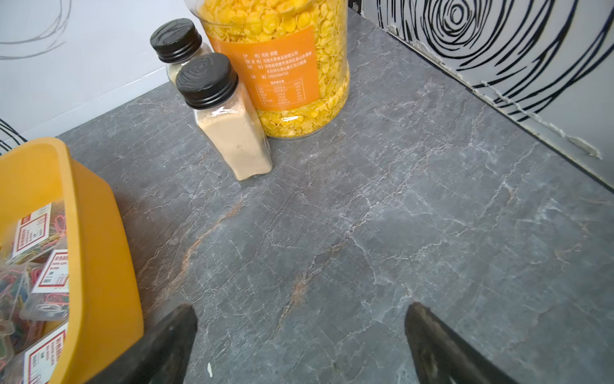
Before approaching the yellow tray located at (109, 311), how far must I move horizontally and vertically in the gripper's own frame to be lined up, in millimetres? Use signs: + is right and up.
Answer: (-134, -49)
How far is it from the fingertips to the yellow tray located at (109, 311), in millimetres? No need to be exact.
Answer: 147
